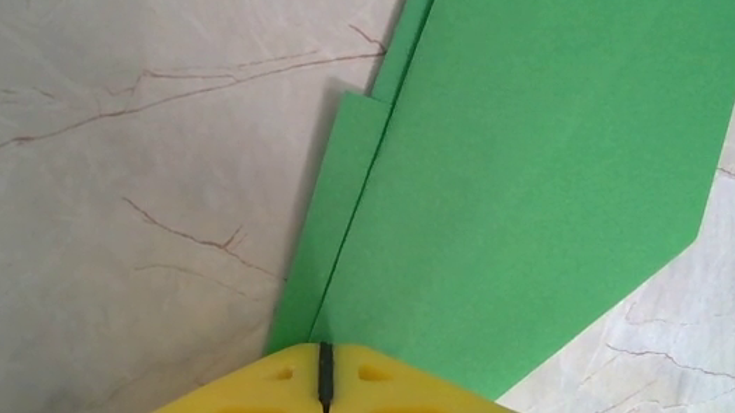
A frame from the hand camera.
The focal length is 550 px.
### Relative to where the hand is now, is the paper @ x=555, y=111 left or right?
right

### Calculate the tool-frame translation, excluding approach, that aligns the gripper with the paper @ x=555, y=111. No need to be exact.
right: 4 cm / up: 4 cm

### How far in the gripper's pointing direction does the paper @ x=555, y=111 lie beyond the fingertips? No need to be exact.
3 cm

